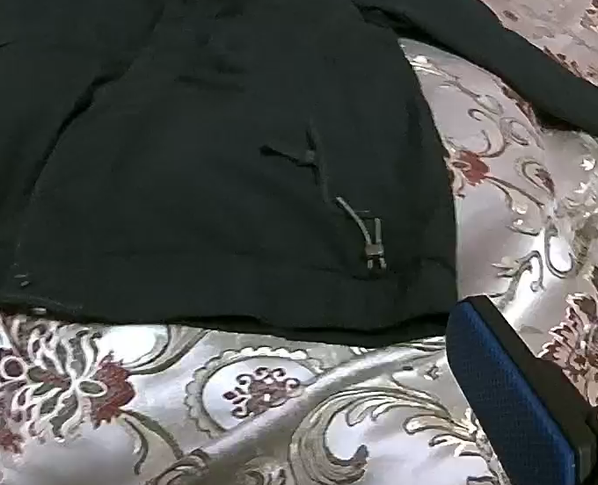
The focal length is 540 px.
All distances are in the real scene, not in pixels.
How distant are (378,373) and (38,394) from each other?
187 millimetres

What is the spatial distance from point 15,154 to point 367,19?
0.395 meters

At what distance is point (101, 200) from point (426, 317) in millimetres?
237

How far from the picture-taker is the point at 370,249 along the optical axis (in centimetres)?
34.5

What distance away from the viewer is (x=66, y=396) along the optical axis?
27.3 centimetres

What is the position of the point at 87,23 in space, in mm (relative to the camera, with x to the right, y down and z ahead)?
(-238, -246, 545)

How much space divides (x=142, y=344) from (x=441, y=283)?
0.177 meters

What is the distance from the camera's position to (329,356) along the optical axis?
11.63 inches

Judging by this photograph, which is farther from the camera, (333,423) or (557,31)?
(557,31)

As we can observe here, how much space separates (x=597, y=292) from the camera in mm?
378

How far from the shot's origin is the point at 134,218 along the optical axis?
36.9cm

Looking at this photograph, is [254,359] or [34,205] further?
[34,205]

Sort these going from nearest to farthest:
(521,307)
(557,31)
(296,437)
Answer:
(296,437), (521,307), (557,31)

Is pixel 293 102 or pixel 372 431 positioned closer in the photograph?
pixel 372 431

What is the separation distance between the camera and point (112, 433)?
267mm

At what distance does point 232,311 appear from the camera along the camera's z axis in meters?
0.303

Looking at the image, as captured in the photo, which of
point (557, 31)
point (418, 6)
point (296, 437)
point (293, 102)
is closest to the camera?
point (296, 437)

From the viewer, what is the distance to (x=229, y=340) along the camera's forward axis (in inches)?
11.71

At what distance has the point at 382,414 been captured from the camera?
0.912ft

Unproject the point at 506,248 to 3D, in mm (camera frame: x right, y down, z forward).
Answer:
(146, 8, 364)

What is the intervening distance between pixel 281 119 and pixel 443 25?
0.931 feet

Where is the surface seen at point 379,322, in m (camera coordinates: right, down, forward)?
(0.046, 0.046, 0.306)

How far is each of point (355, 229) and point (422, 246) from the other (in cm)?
4.7
